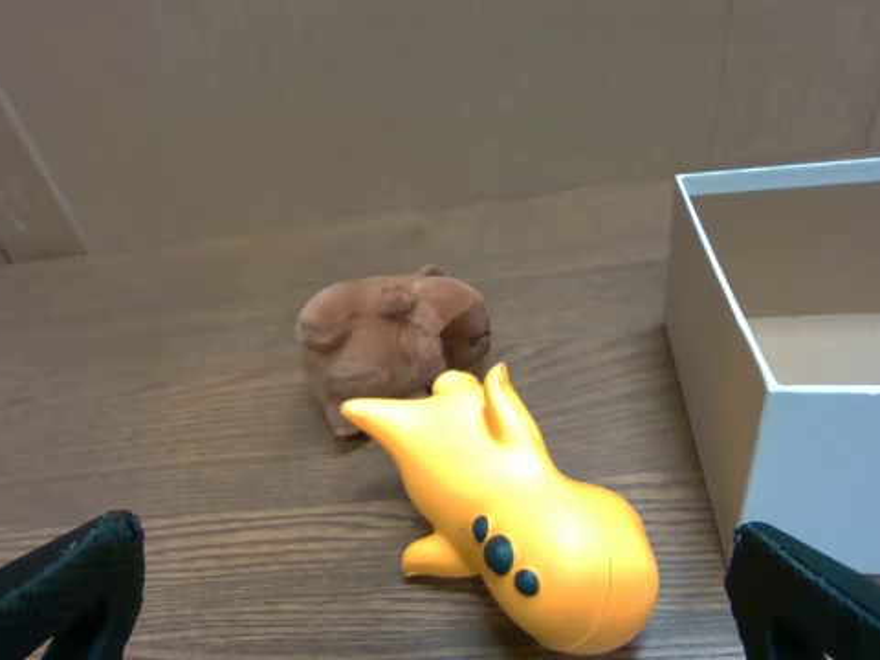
To help a person at the camera spot the brown plush toy at pixel 393,329, should I tell them it's right or left of the large orange toy at pixel 539,532?
left
If the image were flipped so that left becomes right, which side of the large orange toy at pixel 539,532 would the brown plush toy at pixel 393,329 be on, right or left?
right
